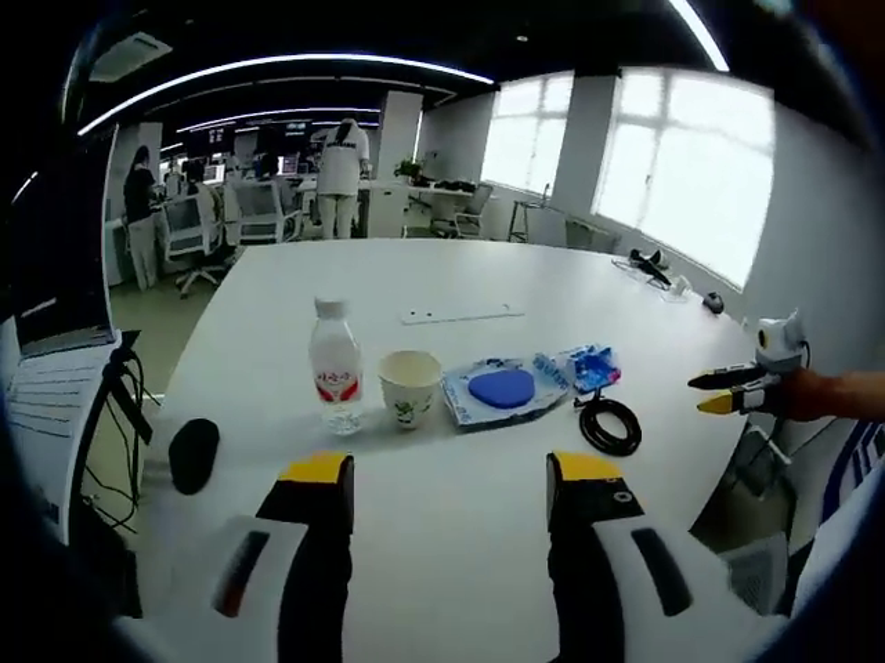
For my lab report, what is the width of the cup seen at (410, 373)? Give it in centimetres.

About 6.2 cm across.

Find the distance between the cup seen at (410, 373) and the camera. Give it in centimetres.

Estimated at 33.3 cm.

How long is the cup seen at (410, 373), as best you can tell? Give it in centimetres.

Roughly 9.6 cm at its longest.

